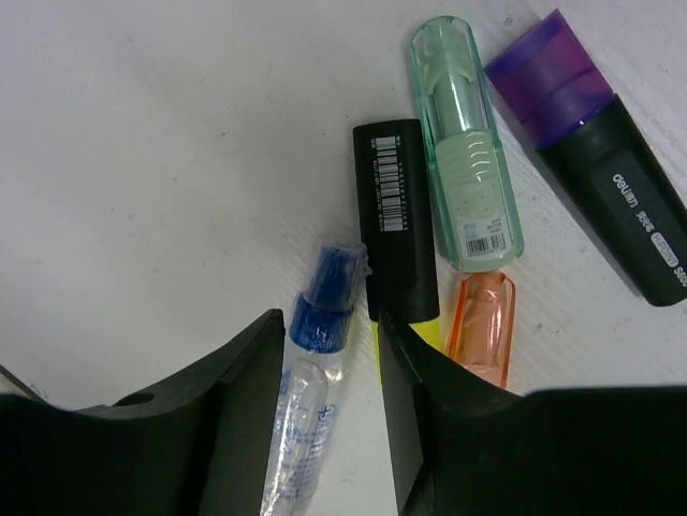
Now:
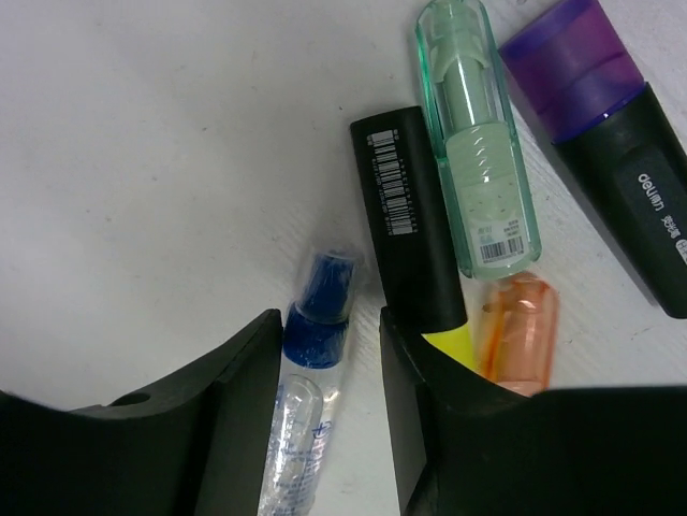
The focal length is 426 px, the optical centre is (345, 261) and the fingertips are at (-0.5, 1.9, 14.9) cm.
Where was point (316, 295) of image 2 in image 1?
[323, 284]
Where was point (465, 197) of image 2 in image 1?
[452, 196]
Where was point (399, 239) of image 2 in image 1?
[390, 235]
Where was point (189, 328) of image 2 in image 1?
[203, 319]
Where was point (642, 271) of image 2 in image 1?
[622, 263]
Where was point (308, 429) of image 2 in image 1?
[313, 411]
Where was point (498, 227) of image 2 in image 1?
[482, 224]
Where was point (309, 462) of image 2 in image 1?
[314, 444]
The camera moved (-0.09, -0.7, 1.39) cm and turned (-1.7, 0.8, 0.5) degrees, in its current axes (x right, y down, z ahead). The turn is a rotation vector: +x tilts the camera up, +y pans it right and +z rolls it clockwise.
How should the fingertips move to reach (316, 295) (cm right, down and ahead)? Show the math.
Match in image 1: (323, 284)
Lens distortion: small
Corrected for the turn = (323, 284) rotated by (1.7, -0.8, -0.5) degrees = (317, 272)
Disparity in y = 272 − 295 = -23 px
Pixels from centre = 272 − 261 = 11 px
Depth = (focal length × move down − pixels from centre × move ahead) / disparity = (426 × (-0.7) − 11 × 1.39) / (-23) = (-298.2 − 15.29) / (-23) = -313.49 / (-23) = 13.6 cm
Right of the camera = (x − centre x) × depth / focal length = (316 − 345) × 13.6 / 426 = -0.9 cm
Down from the camera = (y − centre y) × depth / focal length = (295 − 261) × 13.6 / 426 = 1.1 cm
From the fingertips = (right, down, depth) − fingertips = (-0.9, 1.1, 13.6) − (-0.5, 1.9, 14.9) = (-0.4, -0.8, -1.3) cm
If I closed now, would that point be between the fingertips? maybe
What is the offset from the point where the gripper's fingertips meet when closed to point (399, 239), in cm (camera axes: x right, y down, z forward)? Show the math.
Match in image 1: (390, 235)
Lens distortion: small
Corrected for the turn = (390, 235) rotated by (1.7, -0.8, -0.5) degrees = (384, 222)
Disparity in y = 222 − 239 = -17 px
Pixels from centre = 222 − 261 = -39 px
Depth = (focal length × move down − pixels from centre × move ahead) / disparity = (426 × (-0.7) − (-39) × 1.39) / (-17) = (-298.2 − (-54.21)) / (-17) = -243.99 / (-17) = 14.4 cm
Right of the camera = (x − centre x) × depth / focal length = (399 − 345) × 14.4 / 426 = 1.8 cm
Down from the camera = (y − centre y) × depth / focal length = (239 − 261) × 14.4 / 426 = -0.7 cm
From the fingertips = (right, down, depth) − fingertips = (1.8, -0.7, 14.4) − (-0.5, 1.9, 14.9) = (2.3, -2.6, -0.5) cm
If I closed now, would that point be between the fingertips? no
